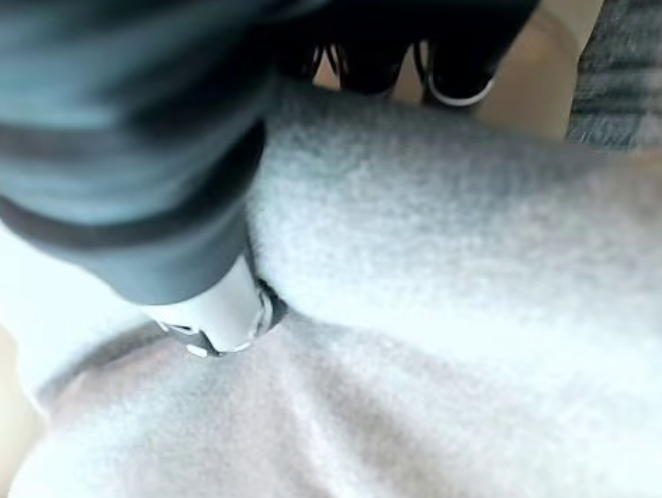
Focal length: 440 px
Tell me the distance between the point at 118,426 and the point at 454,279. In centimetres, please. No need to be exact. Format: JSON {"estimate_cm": 10}
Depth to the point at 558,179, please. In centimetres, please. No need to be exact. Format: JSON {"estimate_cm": 10}
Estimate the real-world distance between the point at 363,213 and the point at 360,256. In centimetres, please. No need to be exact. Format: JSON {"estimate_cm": 1}
